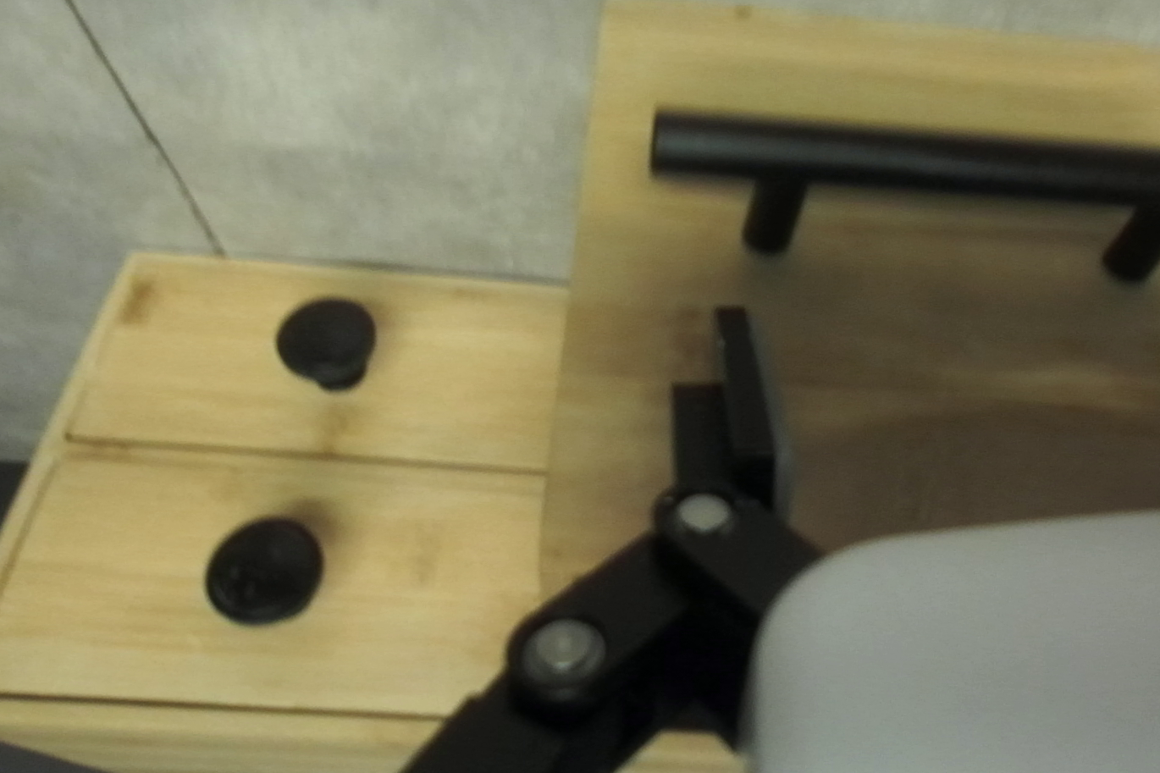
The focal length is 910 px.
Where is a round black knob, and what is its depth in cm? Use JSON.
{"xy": [266, 570], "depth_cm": 25.6}
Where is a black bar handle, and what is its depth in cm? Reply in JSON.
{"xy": [994, 167], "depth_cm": 16.9}
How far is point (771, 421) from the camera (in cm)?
11.9
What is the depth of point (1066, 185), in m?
0.171
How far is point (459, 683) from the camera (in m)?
0.269
